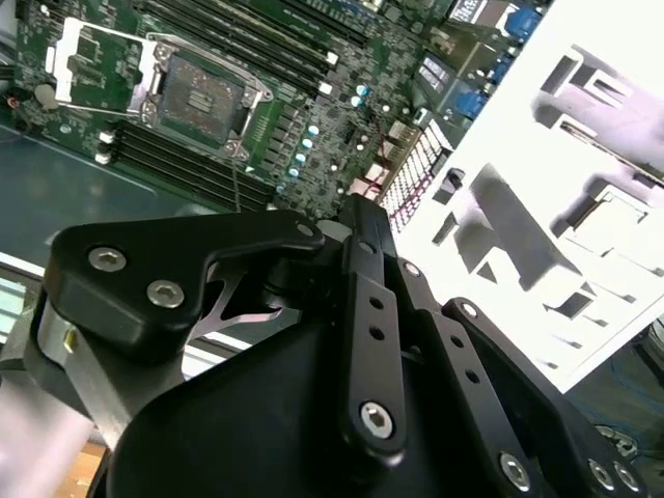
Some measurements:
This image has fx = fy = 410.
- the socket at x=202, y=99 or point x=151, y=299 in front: Point x=151, y=299.
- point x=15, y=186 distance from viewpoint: 298 mm.
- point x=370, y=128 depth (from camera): 338 mm.
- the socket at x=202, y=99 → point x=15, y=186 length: 152 mm.
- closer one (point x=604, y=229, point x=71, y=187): Point x=71, y=187.
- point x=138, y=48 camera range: 314 mm.
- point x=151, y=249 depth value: 81 mm.
